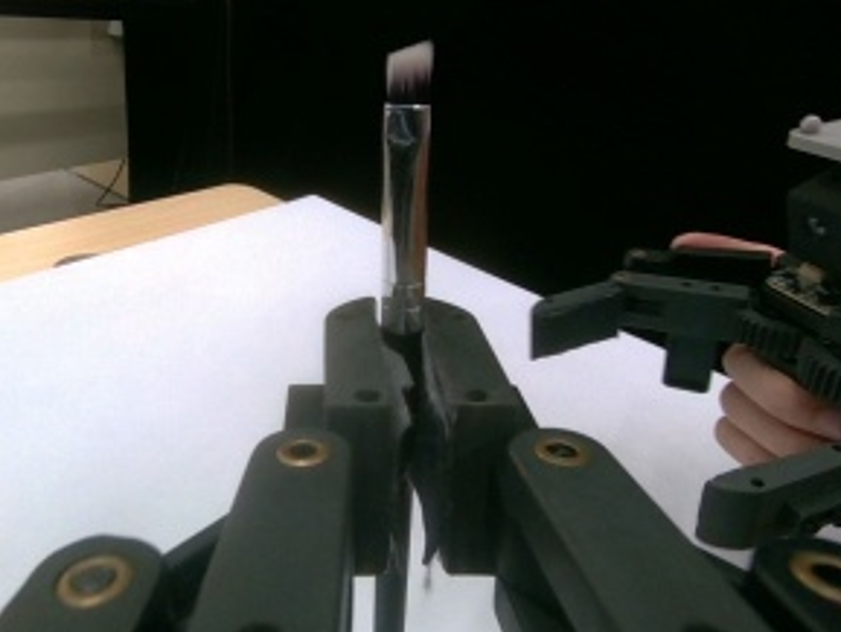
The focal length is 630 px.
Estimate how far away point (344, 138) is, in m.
1.244
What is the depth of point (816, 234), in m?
0.211
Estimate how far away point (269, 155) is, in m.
1.415
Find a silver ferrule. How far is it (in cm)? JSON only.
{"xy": [405, 120], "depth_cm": 8.7}
